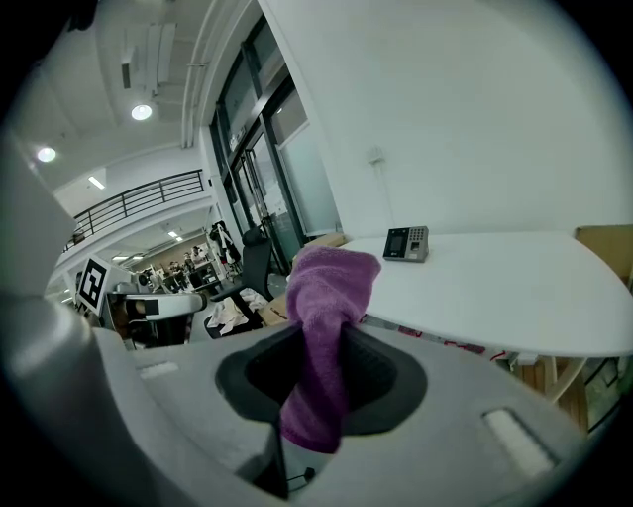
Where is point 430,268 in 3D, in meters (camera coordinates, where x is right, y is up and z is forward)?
(0.355, -0.048, 0.399)

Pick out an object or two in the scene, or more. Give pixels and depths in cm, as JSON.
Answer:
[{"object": "cloth", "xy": [327, 336], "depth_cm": 8.9}]

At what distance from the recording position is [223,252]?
11.190 ft

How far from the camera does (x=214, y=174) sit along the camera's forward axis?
3229 millimetres

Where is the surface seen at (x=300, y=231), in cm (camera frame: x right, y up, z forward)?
(-21.1, 29.0, 197.1)

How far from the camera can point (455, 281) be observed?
0.299 metres

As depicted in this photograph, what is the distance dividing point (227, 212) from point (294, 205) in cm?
263.1

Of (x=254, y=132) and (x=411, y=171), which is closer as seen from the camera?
(x=411, y=171)

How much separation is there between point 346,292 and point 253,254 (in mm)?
1405

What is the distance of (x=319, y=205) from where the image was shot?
1.648 m

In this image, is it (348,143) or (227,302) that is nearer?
(348,143)

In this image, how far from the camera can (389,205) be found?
82.1 cm

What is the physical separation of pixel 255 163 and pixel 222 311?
2.282 m

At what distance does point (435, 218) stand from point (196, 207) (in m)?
5.226

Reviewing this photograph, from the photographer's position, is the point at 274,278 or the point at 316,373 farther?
the point at 274,278

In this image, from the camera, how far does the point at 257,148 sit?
1.998 meters

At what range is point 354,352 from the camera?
0.080 m

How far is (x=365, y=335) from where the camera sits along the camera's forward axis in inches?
3.17
